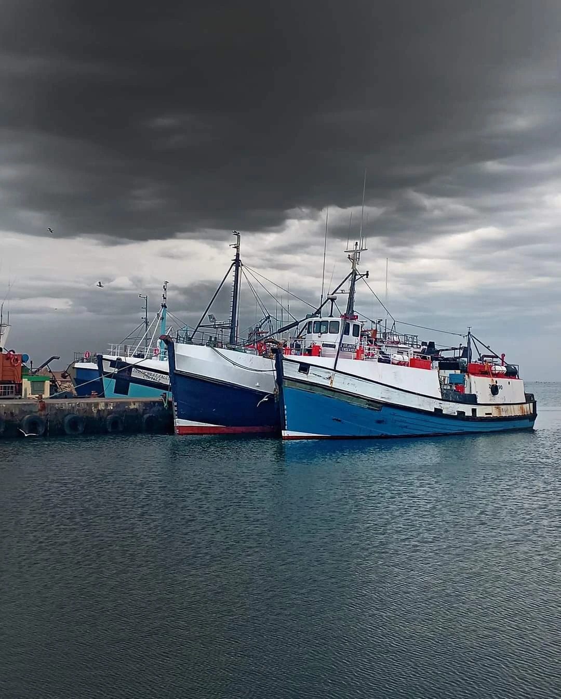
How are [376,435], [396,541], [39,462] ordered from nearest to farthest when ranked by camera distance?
[396,541] → [39,462] → [376,435]

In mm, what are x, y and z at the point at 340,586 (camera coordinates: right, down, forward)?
(1501, 5919, 15773)

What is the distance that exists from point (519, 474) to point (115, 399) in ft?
103

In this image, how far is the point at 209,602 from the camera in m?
14.5

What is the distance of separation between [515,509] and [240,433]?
2484 centimetres

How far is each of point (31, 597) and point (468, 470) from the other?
79.6 ft

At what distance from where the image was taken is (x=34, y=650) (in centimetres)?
1199

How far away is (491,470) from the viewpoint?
33438mm

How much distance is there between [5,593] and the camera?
14.8 metres

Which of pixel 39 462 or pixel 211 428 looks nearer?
pixel 39 462

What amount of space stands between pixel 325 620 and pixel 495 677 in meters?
3.76

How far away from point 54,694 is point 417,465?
2564cm

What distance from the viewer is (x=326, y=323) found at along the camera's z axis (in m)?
44.0

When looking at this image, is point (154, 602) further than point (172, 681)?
Yes

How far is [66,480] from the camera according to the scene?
28.5 metres

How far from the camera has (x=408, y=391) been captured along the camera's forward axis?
138 ft

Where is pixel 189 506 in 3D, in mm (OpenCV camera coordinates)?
(-3468, 5957, 23984)

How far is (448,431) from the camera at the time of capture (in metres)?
45.7

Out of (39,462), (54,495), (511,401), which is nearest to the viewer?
(54,495)

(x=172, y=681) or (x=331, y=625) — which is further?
(x=331, y=625)

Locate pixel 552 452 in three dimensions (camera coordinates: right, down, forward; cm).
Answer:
(1862, 703, 4319)

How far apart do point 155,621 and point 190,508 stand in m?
10.2

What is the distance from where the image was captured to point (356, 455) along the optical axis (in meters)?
36.2
